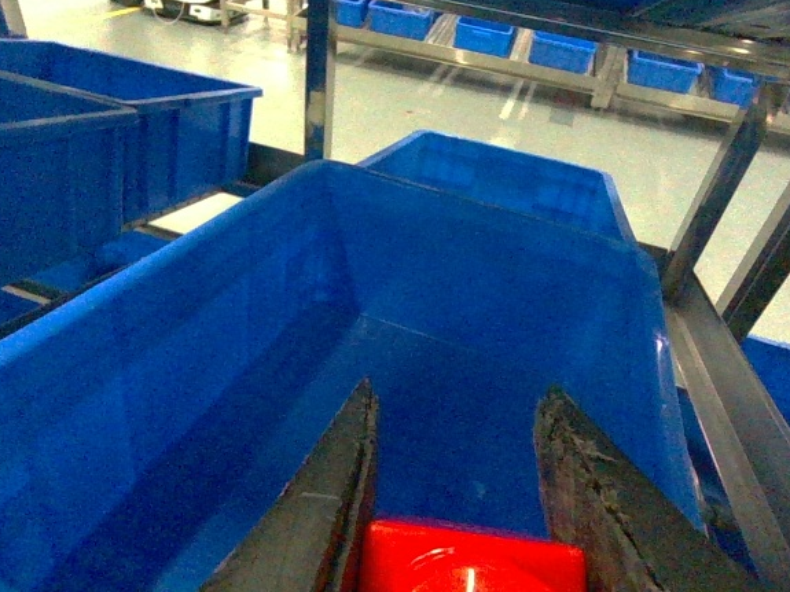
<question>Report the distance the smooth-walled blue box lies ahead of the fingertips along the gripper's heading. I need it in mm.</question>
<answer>Roughly 293 mm.</answer>
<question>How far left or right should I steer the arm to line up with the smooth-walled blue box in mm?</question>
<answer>Looks like 162 mm left.</answer>
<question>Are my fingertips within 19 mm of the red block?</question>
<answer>no</answer>
